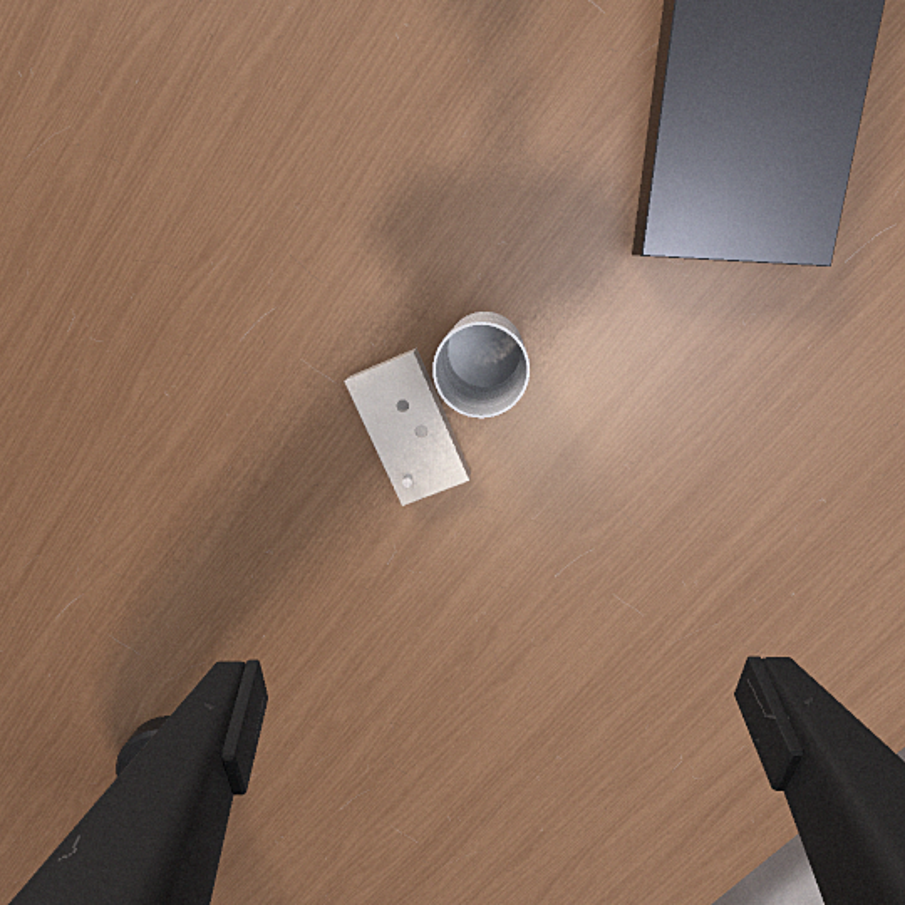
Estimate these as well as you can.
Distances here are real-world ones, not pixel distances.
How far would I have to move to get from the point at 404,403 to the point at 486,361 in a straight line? ~6 centimetres
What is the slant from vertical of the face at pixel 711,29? ~90°
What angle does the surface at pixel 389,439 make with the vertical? ~90°
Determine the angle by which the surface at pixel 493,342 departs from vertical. ~90°
